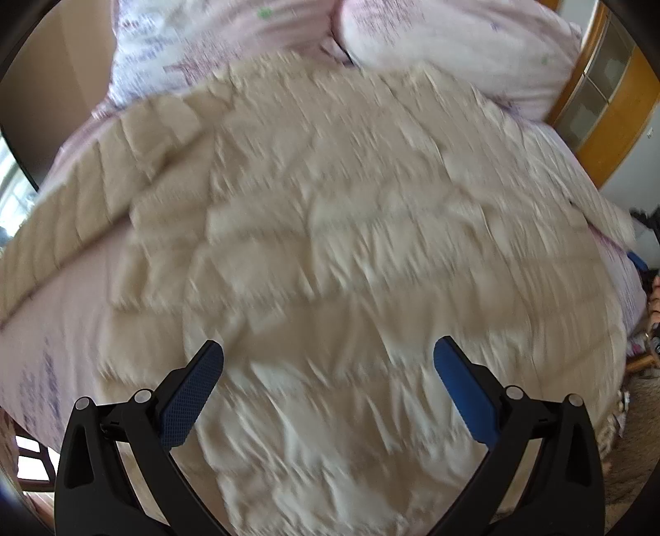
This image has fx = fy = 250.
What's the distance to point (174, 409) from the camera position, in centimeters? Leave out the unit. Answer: 6
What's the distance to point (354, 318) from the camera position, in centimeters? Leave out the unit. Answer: 13
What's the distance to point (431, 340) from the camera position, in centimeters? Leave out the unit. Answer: 12
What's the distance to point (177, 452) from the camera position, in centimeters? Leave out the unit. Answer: 9
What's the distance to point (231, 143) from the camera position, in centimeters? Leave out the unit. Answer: 19
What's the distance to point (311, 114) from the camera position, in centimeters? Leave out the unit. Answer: 22
